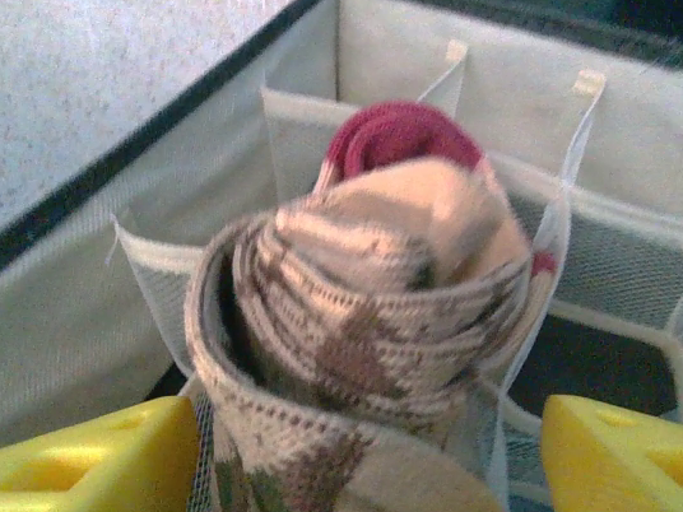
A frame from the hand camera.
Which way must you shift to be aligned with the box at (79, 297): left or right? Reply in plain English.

Left, judging by the image.

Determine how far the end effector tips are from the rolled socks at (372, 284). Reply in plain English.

Estimated at 2.6 cm.

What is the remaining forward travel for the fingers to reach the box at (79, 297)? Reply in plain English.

Around 5.1 cm forward.

